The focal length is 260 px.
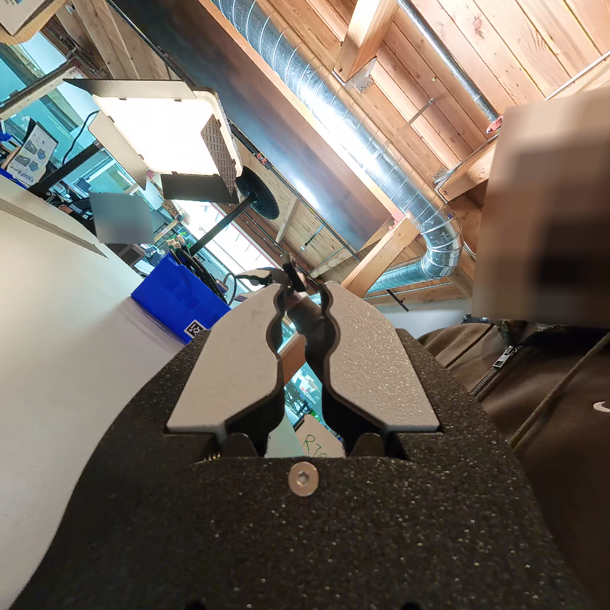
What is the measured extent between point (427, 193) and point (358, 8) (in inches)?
47.17

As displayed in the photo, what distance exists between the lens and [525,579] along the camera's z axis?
38 mm

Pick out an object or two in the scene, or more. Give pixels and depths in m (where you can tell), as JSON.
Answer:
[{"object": "brown zip jacket", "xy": [544, 396], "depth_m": 0.234}, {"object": "thick black cable", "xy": [203, 274]}, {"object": "white table", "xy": [49, 330], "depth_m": 0.197}, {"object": "blue bin", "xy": [178, 307], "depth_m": 0.475}]

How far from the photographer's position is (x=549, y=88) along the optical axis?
1.536 metres

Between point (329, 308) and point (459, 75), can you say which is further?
point (459, 75)

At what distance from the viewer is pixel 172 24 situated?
2264 millimetres

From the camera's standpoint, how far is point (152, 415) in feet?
0.214

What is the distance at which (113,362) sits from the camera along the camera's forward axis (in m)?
0.229

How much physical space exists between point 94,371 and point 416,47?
8.831ft

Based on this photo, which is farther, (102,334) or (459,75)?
(459,75)

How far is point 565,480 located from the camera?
184 millimetres

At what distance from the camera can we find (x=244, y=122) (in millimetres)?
2215

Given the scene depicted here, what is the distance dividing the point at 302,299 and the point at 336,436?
54.1 cm

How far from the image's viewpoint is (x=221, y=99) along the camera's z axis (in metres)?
2.215

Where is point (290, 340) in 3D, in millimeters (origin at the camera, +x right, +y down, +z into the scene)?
(-117, 288, 2066)

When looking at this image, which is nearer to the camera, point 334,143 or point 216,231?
point 216,231

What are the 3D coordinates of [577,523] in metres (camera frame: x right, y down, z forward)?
(0.178, 0.143, 0.167)

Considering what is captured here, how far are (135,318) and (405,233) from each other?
7.426 feet
